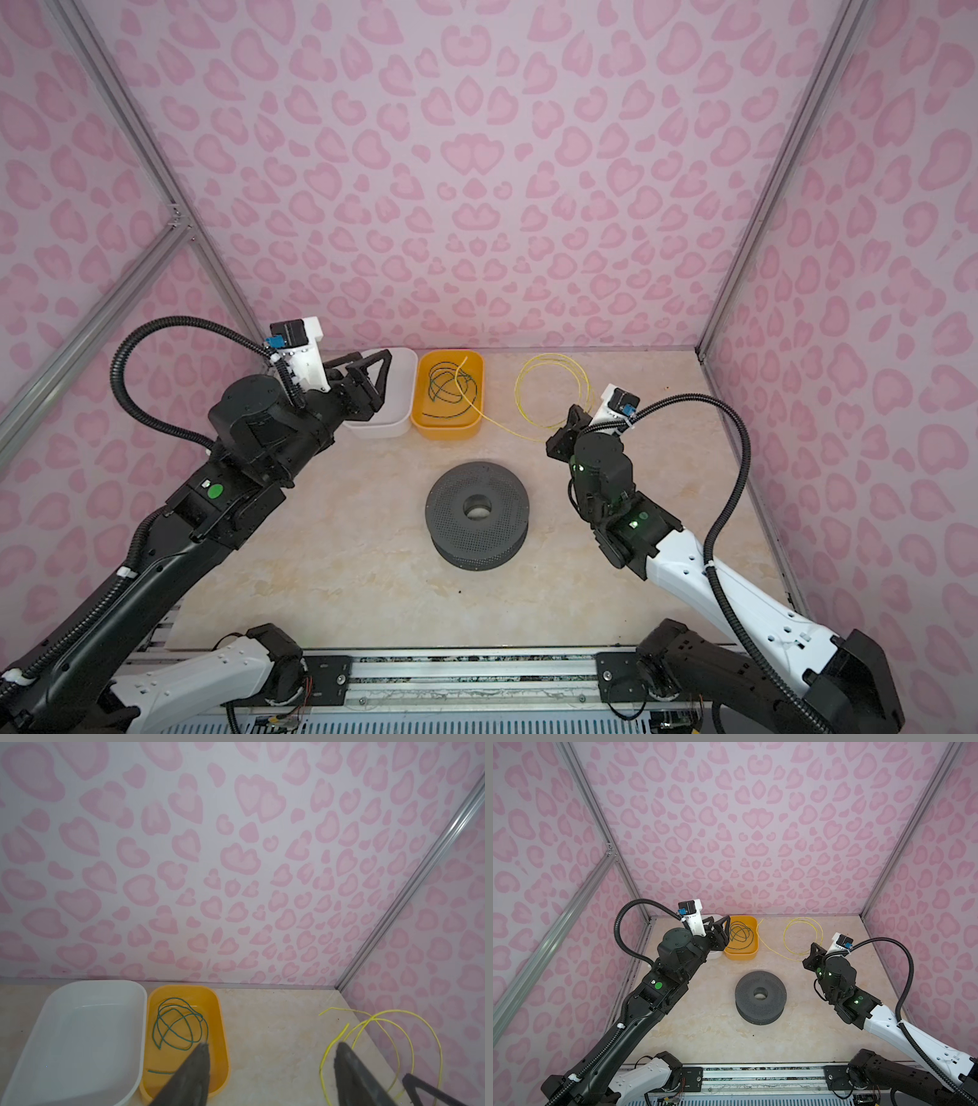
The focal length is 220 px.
- how far is the orange bin seen at 221,1039 off the gripper centerline, left or right?
- 10.6 cm to the left.
- Determine the axial distance between the fingertips and the orange bin seen at 221,1039.
- Roughly 27.6 cm.
